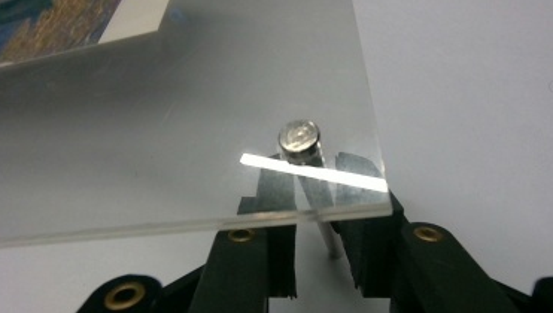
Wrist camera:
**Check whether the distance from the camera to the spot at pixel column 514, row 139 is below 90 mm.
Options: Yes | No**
No

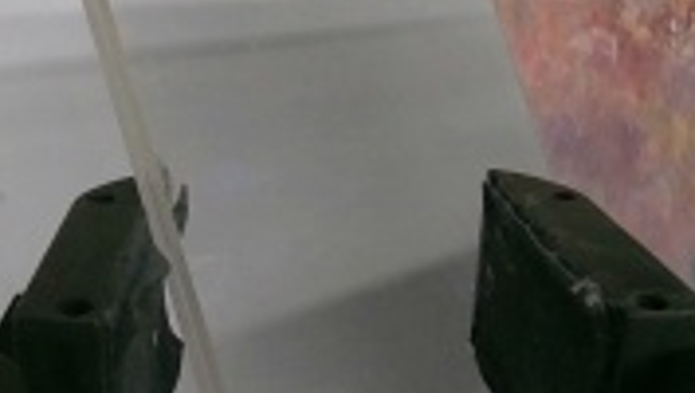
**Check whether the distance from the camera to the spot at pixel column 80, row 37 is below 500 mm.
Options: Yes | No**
Yes

